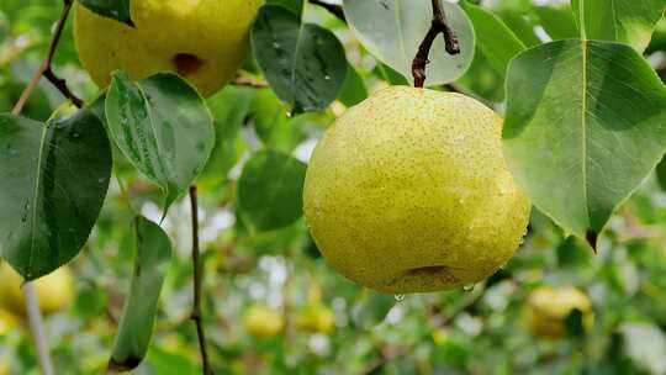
<question>the ripe yellow-green pear near (415,193), width
I need it in millimeters. Tell me briefly.</question>
<answer>91 millimetres wide.</answer>
<question>Can I get the width of the green leaf near (160,130)? I need it in millimeters. Tell me briefly.</question>
<answer>41 millimetres or so.</answer>
